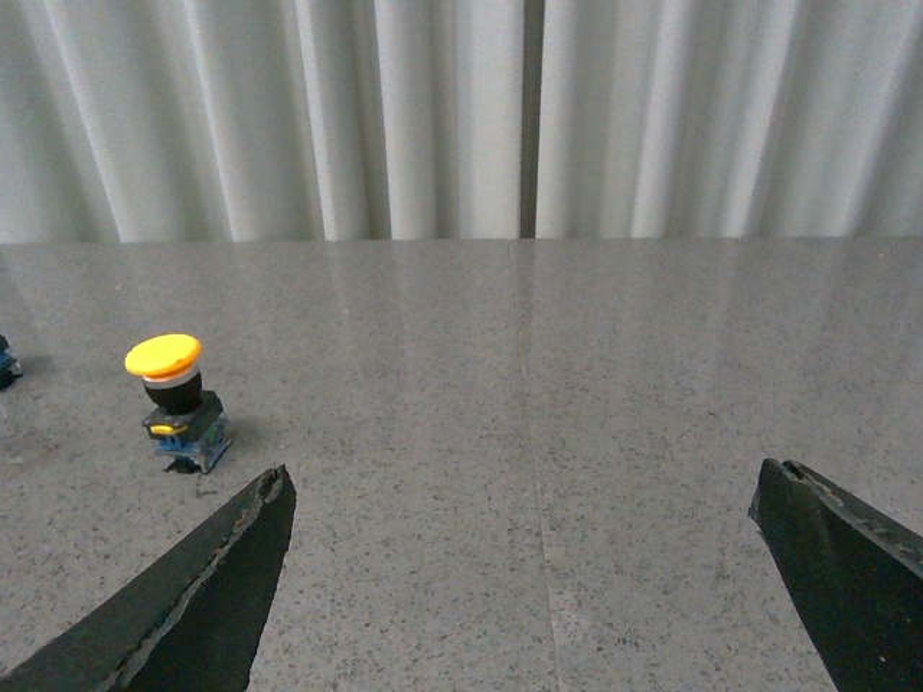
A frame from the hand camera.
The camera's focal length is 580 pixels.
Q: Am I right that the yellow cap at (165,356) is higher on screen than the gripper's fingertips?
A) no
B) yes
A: B
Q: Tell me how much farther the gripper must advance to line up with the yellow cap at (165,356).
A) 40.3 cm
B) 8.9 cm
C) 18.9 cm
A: C
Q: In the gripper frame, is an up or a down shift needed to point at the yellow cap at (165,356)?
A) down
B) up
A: A
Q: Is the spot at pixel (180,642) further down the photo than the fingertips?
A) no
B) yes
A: B
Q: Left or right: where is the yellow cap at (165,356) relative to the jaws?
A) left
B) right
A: A
